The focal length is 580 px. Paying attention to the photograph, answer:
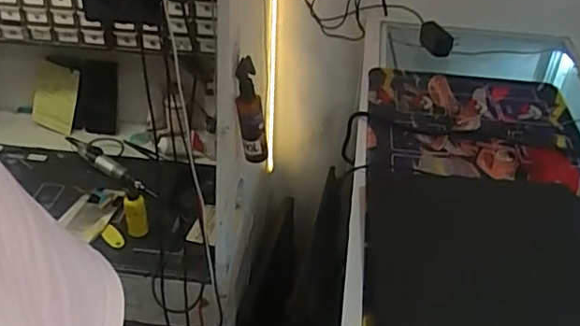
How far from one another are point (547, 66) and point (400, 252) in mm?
709

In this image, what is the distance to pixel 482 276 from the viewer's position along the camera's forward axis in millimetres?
595

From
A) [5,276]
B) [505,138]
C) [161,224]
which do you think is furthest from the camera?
[161,224]

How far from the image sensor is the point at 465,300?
56.2 centimetres

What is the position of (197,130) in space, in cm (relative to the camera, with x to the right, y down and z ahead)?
(-20.5, -7.1, 128.3)

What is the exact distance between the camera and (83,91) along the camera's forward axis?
1.301m

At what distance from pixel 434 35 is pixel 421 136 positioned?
305mm

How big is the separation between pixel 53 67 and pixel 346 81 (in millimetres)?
658

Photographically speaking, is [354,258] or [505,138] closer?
[354,258]

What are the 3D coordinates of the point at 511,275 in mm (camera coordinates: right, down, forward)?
(228, 117, 597)

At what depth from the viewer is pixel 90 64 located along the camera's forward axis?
4.186 feet

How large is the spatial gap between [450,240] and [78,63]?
98.1cm

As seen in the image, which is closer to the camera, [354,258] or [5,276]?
[5,276]

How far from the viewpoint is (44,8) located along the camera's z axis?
112.2 centimetres

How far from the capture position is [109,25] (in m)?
1.102

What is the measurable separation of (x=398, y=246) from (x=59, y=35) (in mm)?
844

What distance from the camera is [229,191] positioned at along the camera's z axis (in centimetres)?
87.8

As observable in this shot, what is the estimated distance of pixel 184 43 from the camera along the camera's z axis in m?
1.107

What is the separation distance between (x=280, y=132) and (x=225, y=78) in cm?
76.5

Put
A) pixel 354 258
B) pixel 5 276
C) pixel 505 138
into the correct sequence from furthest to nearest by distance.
pixel 505 138 > pixel 354 258 > pixel 5 276

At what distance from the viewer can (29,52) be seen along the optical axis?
1322 millimetres

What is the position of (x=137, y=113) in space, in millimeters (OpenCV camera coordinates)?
(-346, -111, 1311)

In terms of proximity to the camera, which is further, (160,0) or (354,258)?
(160,0)
